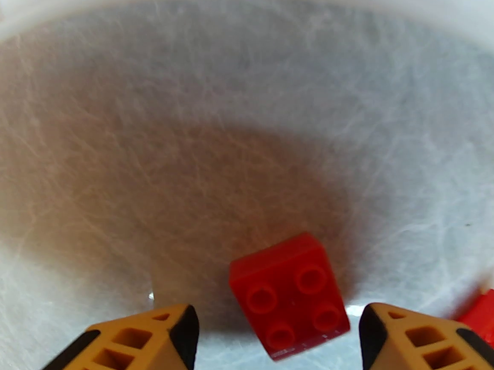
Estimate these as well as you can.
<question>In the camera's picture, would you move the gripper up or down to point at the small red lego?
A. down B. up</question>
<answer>B</answer>
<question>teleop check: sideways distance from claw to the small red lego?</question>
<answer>right 0.011 m</answer>
